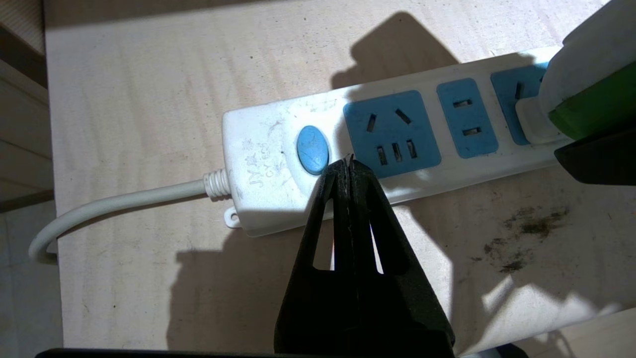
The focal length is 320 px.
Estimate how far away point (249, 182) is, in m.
0.141
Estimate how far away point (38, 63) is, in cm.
17.3
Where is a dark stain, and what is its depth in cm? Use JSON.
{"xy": [527, 228], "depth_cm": 17.0}
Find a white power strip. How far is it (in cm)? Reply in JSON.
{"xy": [269, 164], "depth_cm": 14.3}
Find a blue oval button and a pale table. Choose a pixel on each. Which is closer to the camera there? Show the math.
Blue oval button: pixel (312, 149), depth ≈ 14.2 cm
Pale table: pixel (149, 100), depth ≈ 17.4 cm
Depths: 14.2 < 17.4
Closer to the camera: blue oval button
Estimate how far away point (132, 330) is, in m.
0.151
